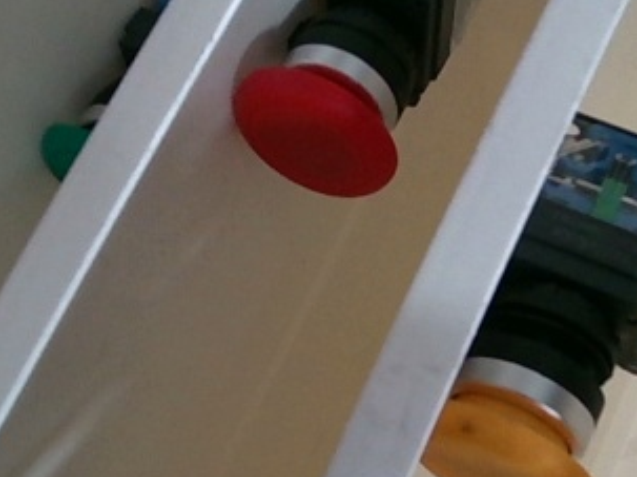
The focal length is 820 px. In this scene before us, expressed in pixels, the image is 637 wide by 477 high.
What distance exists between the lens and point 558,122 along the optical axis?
0.393ft

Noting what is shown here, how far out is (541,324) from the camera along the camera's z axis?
162 mm

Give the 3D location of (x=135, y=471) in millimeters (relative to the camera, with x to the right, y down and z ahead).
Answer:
(-46, 59, 207)

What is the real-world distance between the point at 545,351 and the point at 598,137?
0.178ft

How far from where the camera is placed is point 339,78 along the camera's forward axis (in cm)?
17.7

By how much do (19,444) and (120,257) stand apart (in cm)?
3.8

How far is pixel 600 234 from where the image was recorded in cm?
16.5

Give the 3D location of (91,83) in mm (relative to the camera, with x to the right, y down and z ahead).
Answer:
(-67, -46, 247)

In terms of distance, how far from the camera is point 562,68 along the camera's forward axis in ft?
0.402

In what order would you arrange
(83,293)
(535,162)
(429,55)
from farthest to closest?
(429,55) > (83,293) > (535,162)

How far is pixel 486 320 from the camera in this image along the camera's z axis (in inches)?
6.45

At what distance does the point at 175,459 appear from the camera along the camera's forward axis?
22.5 cm

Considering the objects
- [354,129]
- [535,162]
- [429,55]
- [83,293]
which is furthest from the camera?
[429,55]

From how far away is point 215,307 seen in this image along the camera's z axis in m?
0.217

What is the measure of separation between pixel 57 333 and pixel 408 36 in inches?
4.10

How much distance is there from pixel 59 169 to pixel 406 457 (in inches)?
6.30

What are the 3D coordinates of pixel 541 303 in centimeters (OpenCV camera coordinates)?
(4.5, 1.3, 16.1)

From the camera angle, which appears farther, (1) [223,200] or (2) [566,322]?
(1) [223,200]

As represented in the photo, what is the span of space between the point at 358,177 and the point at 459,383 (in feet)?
0.183

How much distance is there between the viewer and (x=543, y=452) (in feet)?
0.490

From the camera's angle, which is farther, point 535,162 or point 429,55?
point 429,55

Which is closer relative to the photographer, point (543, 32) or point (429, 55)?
point (543, 32)

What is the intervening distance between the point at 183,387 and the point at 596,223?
113 mm
